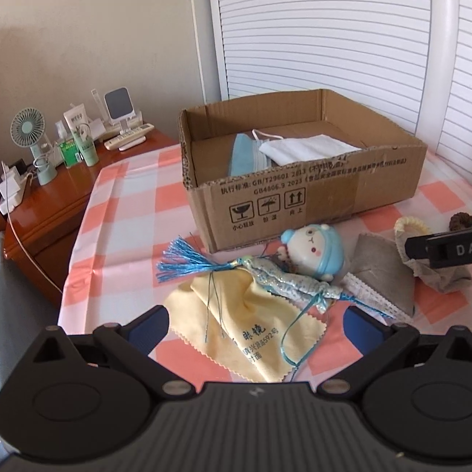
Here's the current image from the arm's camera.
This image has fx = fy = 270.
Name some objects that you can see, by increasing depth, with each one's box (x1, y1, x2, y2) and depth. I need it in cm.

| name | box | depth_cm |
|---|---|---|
| yellow cleaning cloth | [164, 268, 326, 382] | 18.6 |
| gray fabric pouch | [341, 233, 415, 322] | 20.5 |
| cardboard box | [179, 89, 427, 252] | 22.5 |
| blue face mask | [228, 133, 271, 176] | 31.0 |
| white face mask | [259, 133, 361, 166] | 32.3 |
| wooden side table | [4, 130, 178, 307] | 42.3 |
| white remote control | [104, 123, 154, 150] | 57.7 |

